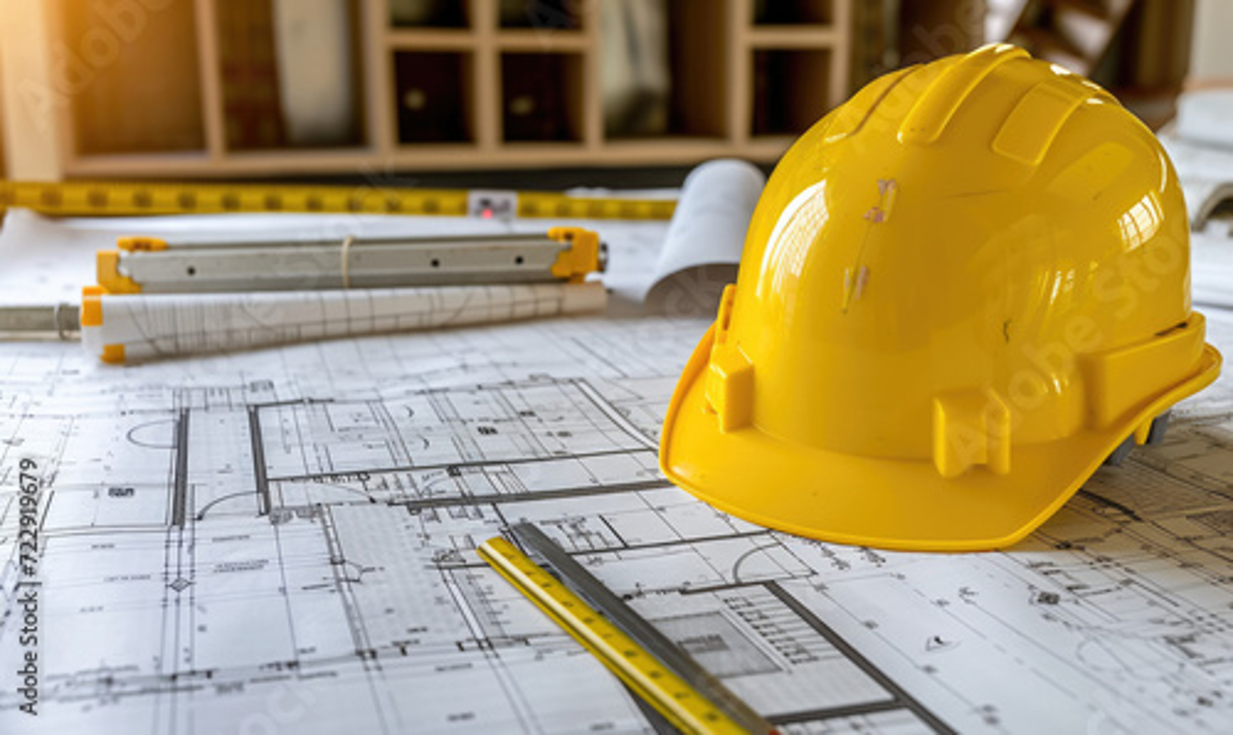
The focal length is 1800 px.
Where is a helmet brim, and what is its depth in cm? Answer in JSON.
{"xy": [881, 482], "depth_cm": 84.9}
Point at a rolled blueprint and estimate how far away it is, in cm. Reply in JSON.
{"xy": [304, 314], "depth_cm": 113.1}
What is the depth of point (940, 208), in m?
0.840
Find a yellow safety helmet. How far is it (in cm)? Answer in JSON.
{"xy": [945, 312], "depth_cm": 84.0}
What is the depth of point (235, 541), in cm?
83.9
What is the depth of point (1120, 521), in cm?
85.7
